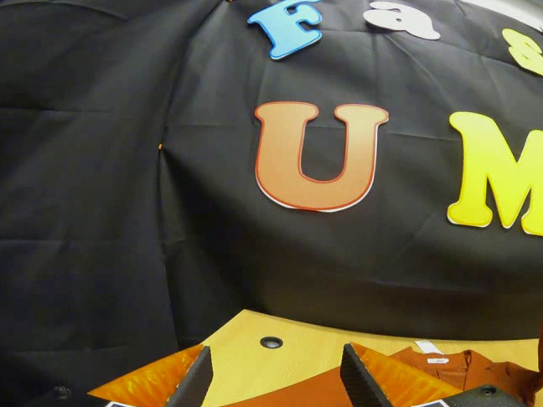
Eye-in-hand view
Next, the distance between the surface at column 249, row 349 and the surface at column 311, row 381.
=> 0.160 metres
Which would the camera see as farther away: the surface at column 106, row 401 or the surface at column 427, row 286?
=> the surface at column 427, row 286
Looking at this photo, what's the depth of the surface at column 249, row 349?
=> 0.482 metres
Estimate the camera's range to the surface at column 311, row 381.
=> 0.378 metres
